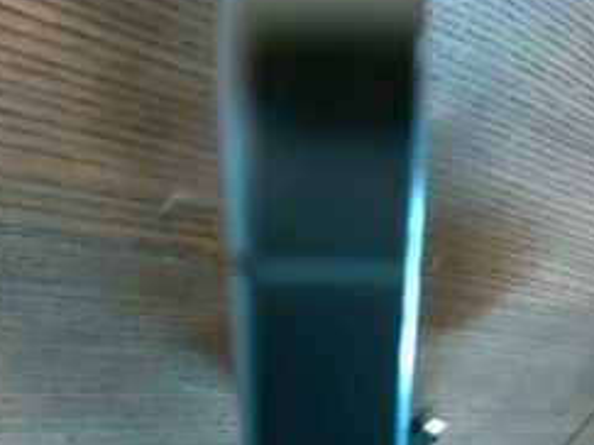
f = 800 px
* **camera range to the spot at pixel [558, 282]:** 26.2 cm
* **camera range to the spot at pixel [521, 143]:** 20.3 cm
* **camera range to the spot at pixel [458, 35]:** 16.7 cm
* **camera range to the spot at pixel [94, 174]:** 14.8 cm
* **camera range to the spot at pixel [353, 433]:** 5.4 cm
